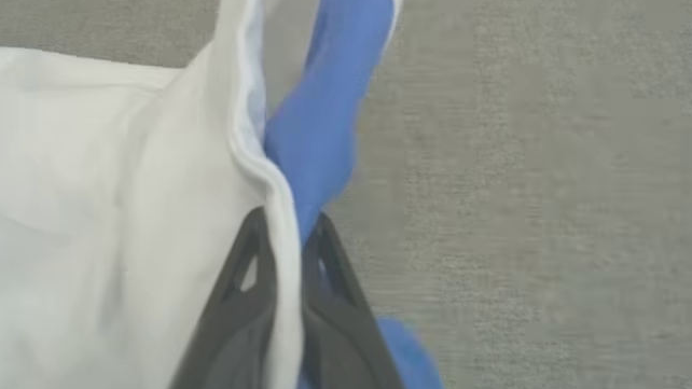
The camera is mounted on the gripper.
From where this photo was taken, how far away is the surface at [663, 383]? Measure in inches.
The surface at [663, 383] sits about 8.0 in away.
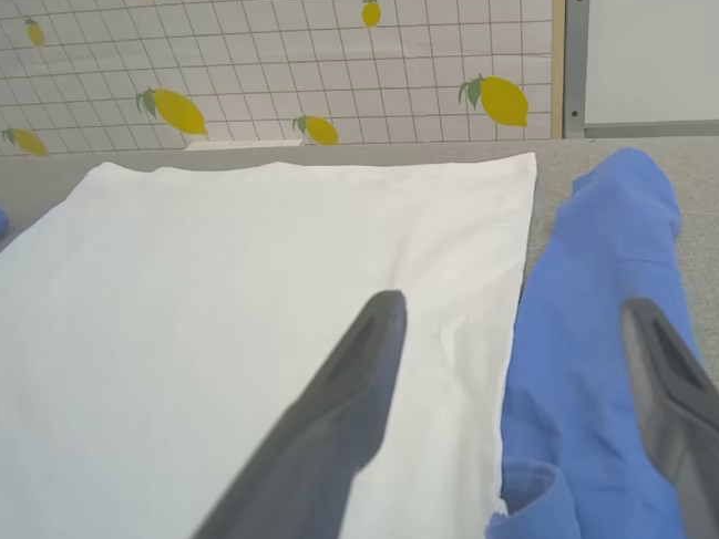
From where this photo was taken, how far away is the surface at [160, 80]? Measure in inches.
The surface at [160, 80] sits about 41.7 in away.
